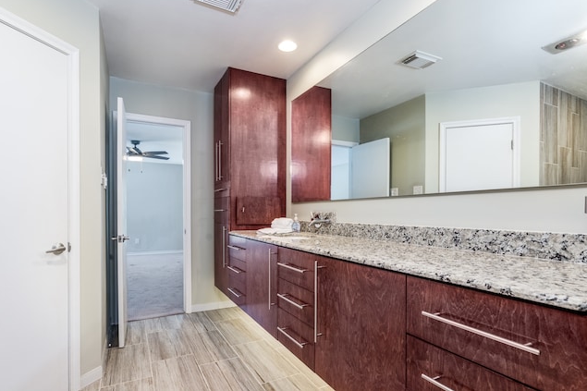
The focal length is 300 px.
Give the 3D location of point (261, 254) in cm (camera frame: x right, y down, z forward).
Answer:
(-22, 40, 207)

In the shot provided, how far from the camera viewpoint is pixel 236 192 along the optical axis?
9.44ft

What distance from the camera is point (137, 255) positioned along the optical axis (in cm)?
746

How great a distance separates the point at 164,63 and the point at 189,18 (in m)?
0.80

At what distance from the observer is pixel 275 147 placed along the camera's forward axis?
3057 mm

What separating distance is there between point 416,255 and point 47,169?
204 centimetres

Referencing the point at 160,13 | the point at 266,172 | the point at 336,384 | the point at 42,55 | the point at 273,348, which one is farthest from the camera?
the point at 266,172

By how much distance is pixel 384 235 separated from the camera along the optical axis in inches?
75.6

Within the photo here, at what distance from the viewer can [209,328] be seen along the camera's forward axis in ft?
9.52

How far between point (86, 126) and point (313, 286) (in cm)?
179

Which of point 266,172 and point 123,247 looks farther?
point 266,172

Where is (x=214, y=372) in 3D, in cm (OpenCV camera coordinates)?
(-55, 124, 211)

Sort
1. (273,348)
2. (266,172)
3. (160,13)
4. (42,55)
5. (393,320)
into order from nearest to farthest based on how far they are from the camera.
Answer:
(393,320), (42,55), (160,13), (273,348), (266,172)

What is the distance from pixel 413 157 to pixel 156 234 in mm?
7585

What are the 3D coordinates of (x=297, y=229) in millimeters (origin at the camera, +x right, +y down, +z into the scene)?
(32, 302, 2661)

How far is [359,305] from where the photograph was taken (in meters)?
1.20

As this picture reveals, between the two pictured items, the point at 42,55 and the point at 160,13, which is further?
the point at 160,13

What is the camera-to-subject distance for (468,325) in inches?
32.1

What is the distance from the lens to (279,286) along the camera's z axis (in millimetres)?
1802

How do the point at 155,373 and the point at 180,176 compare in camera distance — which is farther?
the point at 180,176

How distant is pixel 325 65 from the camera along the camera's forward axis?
2.47 m

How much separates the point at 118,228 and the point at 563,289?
2652 millimetres

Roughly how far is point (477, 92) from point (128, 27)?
2361mm
